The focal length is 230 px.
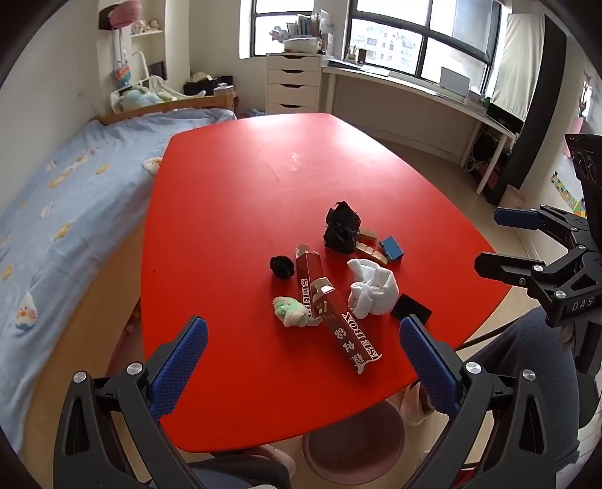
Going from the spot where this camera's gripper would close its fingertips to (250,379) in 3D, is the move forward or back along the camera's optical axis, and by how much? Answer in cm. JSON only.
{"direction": "forward", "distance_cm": 4.7}

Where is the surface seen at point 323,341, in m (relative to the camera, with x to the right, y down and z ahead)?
(0.018, 0.081, 0.206)

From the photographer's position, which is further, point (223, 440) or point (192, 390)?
point (192, 390)

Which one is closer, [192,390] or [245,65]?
[192,390]

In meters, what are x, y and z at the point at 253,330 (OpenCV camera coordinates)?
(-0.048, 0.072, 0.208)

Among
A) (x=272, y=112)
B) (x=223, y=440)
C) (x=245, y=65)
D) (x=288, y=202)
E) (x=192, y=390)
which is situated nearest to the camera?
(x=223, y=440)

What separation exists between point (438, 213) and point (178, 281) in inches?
16.05

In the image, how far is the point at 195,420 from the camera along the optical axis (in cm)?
14.5

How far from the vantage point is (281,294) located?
0.236 m

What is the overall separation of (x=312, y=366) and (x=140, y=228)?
563 millimetres

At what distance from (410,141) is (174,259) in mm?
2104

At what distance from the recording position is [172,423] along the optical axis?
0.453 feet

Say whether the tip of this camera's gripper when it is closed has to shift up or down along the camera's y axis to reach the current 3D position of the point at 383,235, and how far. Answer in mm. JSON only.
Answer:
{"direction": "up", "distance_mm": 62}

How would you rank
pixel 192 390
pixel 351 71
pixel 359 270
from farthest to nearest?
pixel 351 71 > pixel 359 270 > pixel 192 390

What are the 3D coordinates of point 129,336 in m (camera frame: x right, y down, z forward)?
(-0.609, 0.284, 0.604)

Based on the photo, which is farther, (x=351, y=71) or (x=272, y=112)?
(x=272, y=112)

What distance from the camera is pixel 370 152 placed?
479 mm

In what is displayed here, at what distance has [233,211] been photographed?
12.43 inches

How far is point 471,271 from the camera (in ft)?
0.891

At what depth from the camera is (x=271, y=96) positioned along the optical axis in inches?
48.59

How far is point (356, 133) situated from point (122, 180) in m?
0.645

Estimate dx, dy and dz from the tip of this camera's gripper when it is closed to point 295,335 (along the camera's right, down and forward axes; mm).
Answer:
(-8, 41, 78)

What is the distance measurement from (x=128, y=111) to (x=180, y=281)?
1.310 m

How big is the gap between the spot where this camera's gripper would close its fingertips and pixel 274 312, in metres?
0.099

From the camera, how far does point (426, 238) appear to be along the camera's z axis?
307mm

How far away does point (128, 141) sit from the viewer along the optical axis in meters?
0.694

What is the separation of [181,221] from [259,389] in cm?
24.7
